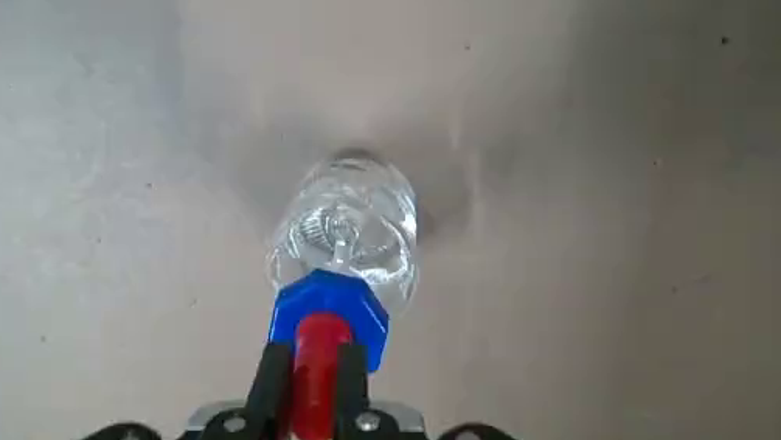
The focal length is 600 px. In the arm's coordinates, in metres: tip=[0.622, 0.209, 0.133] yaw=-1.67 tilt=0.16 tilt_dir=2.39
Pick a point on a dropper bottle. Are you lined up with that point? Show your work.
Dropper bottle: at (342, 238)
Going straight down, the gripper lands at: (318, 372)
Gap right in the picture ≈ 0.000 m
Gap up in the picture ≈ 0.013 m
Picture right, in the arm's axes = (cos(yaw), sin(yaw)) = (cos(-1.67), sin(-1.67)) = (-0.099, -0.995)
Picture up, in the arm's axes = (-sin(yaw), cos(yaw)) = (0.995, -0.099)
Move = gap right × picture right + gap up × picture up = 0.000 × (-0.099, -0.995) + 0.013 × (0.995, -0.099) = (0.013, -0.001) m
New position = tip + move = (0.622, 0.209) + (0.013, -0.001) = (0.635, 0.208) m
Distance to move = √(0.013² + (-0.001)²) = 0.013 m
Lined up (within 0.02 m)? 0.013 < 0.02, so yes
